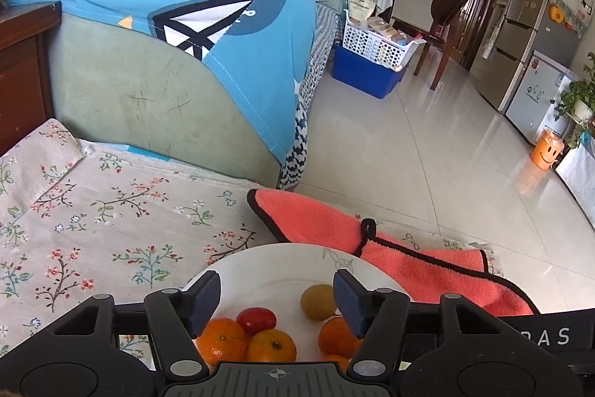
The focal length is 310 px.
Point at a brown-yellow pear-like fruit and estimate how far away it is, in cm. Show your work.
Position in the image: (317, 302)
Edge pixels: (314, 284), (320, 321)
Size in the image = √((320 - 314)² + (321 - 284)²) = 37 px
Physical size ≈ 2.9 cm
Distance = focal length × physical size / size in the image = 310 × 2.9 / 37 = 24.3 cm
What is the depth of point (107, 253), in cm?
23.3
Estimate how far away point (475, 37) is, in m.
3.357
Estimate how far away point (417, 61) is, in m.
2.356
